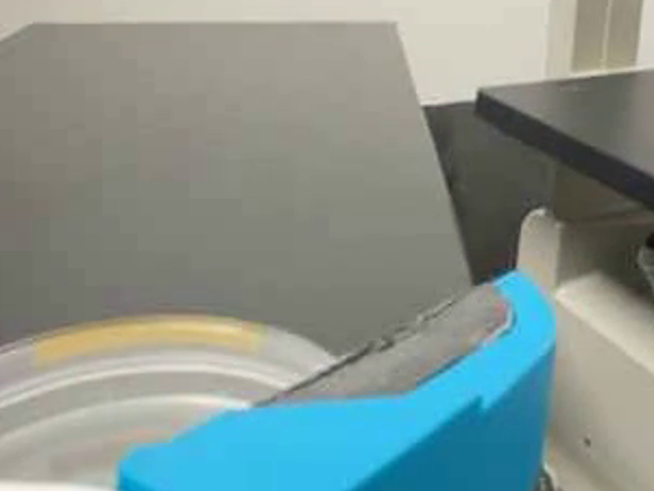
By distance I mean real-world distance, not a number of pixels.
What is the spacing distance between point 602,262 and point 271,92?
0.19 meters

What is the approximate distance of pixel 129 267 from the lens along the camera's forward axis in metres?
0.29

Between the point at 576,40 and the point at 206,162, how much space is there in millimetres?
181

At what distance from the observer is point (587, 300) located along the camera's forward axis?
1.316 ft

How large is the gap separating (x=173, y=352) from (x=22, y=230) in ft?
0.44

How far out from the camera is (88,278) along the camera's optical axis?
0.944 feet

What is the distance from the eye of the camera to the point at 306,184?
0.35 m

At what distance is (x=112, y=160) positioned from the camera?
386 mm

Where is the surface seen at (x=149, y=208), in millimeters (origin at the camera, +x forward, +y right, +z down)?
(336, -61, -13)

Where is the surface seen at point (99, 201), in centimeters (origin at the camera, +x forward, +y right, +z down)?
(34.4, -8.0, -1.6)

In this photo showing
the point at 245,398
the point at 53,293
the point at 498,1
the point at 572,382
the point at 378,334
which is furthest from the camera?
the point at 498,1

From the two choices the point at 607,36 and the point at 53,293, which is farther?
the point at 607,36

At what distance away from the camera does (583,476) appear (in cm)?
40.7

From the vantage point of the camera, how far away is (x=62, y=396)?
0.674 feet

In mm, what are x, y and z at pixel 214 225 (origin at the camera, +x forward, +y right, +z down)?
(321, -37, -7)

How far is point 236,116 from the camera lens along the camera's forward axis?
441mm

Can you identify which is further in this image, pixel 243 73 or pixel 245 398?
pixel 243 73

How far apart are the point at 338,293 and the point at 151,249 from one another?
2.67 inches

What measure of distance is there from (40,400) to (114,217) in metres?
0.14

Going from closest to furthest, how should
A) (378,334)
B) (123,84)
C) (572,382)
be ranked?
(378,334) < (572,382) < (123,84)

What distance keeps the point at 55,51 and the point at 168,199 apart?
0.27m

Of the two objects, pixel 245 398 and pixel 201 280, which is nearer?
pixel 245 398

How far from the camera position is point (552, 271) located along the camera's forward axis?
41.2cm
